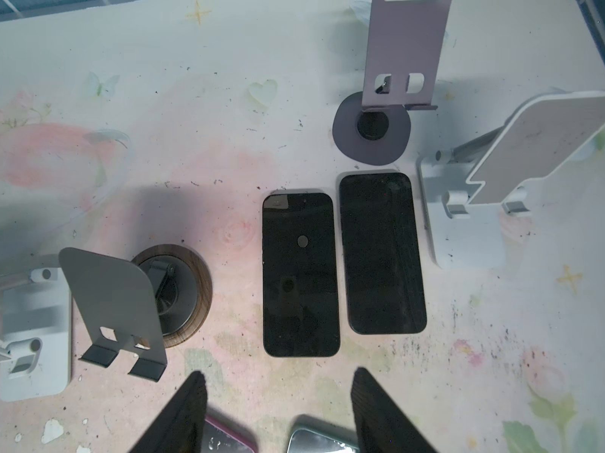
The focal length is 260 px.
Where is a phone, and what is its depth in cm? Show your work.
Pixel: (298, 216)
Edge pixels: (262, 275), (336, 274)
Size in the image = sqrt((336 - 262)^2 + (275 - 274)^2) = 74 px
Physical size: about 7.2 cm
Distance from the camera = focal length * physical size / size in the image = 260 * 7.2 / 74 = 25.3 cm
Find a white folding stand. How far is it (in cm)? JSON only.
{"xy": [474, 176], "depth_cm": 20.0}
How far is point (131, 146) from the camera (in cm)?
29.3
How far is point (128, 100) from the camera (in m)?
0.305
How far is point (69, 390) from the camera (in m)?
0.243
